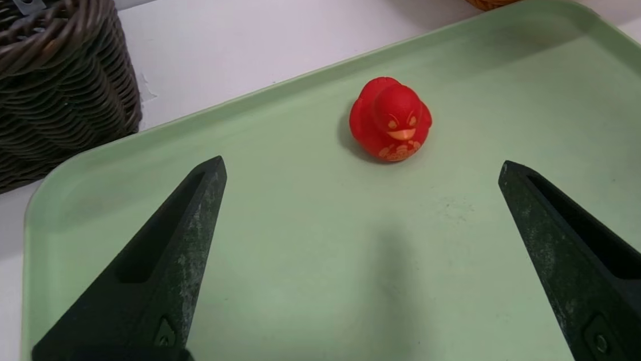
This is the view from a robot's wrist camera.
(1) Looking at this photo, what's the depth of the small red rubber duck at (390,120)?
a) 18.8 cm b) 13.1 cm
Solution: a
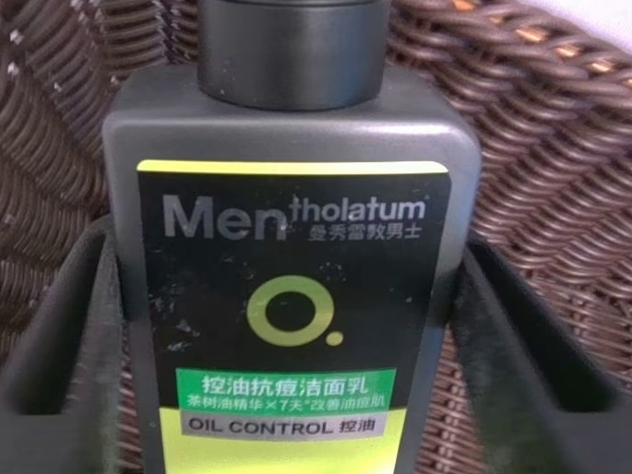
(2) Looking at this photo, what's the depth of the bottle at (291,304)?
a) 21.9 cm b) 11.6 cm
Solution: b
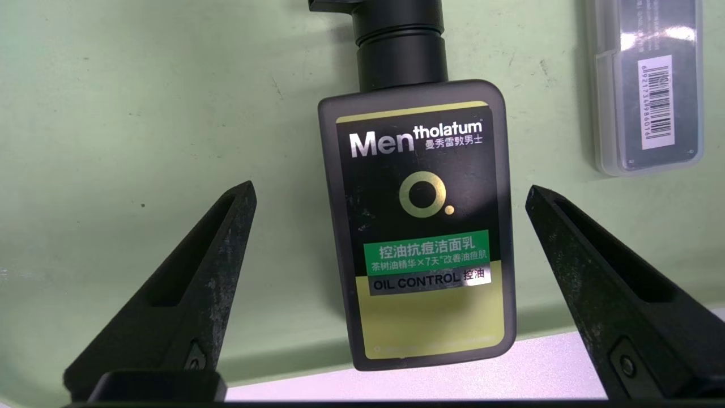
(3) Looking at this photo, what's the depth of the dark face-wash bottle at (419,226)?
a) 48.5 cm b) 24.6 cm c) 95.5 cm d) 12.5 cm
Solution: d
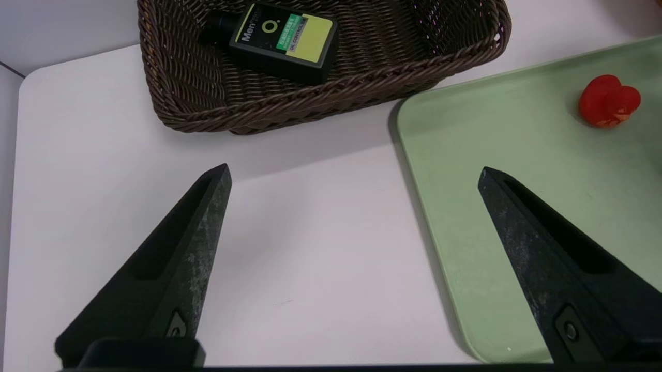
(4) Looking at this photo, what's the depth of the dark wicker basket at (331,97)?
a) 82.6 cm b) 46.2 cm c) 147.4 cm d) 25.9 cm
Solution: d
